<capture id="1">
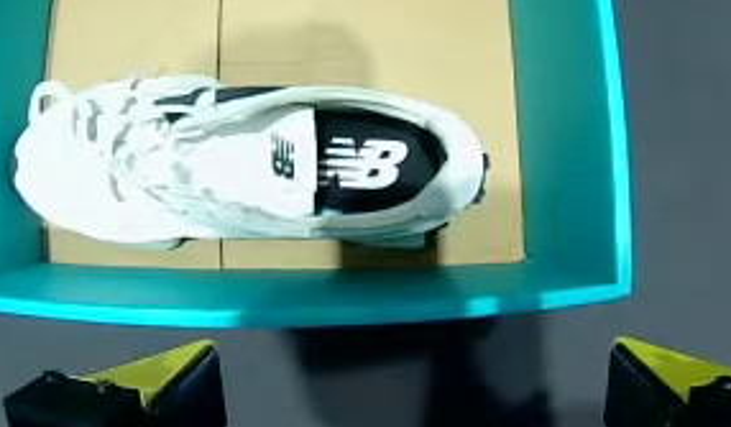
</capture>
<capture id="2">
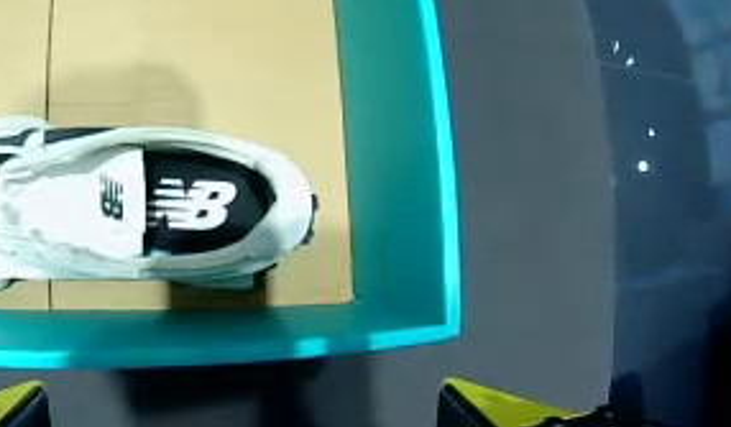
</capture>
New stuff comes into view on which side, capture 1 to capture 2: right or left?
Right
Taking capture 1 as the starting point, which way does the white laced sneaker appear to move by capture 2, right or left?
Left
